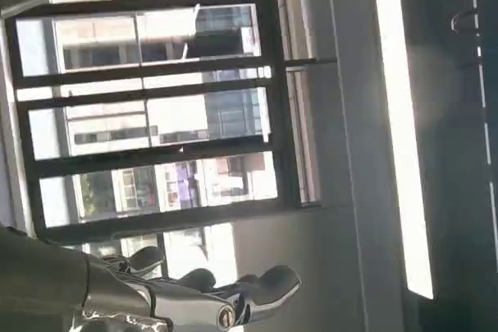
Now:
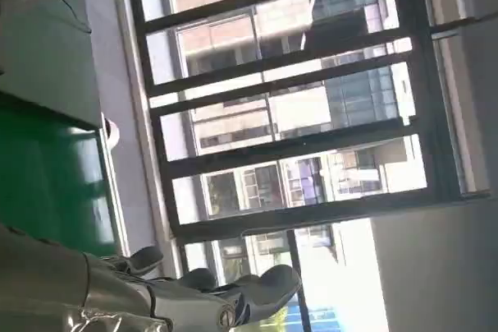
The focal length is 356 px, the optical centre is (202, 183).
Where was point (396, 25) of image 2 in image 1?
[259, 54]
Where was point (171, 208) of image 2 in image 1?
[37, 209]
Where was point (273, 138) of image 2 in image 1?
[150, 143]
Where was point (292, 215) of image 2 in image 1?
[160, 219]
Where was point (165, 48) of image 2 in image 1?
[39, 37]
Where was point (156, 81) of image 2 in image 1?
[25, 72]
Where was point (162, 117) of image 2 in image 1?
[31, 111]
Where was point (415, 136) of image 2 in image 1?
[270, 153]
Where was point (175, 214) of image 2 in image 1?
[41, 216]
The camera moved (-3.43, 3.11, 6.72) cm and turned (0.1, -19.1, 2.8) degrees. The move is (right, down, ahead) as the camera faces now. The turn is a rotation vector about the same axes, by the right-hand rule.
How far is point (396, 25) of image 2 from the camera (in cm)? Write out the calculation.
Match in image 1: (259, 54)
Lens distortion: small
Corrected for the turn = (259, 54) rotated by (-0.1, 19.1, -2.8) degrees = (385, 34)
Parallax in x = 385 − 396 = -11 px
Pixels from centre = 385 − 202 = 183 px
Depth = (focal length × move right − pixels from centre × move ahead) ÷ parallax = (356 × (-3.43) − 183 × 6.72) ÷ (-11) = (-1221.08 − 1229.76) ÷ (-11) = -2450.84 ÷ (-11) = 222.8 cm
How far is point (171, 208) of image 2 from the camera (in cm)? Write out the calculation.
Match in image 1: (37, 209)
Lens distortion: small
Corrected for the turn = (37, 209) rotated by (-0.1, 19.1, -2.8) degrees = (167, 212)
Parallax in x = 167 − 171 = -4 px, too small to triangulate
Depth by eye ≈ 265.8 cm
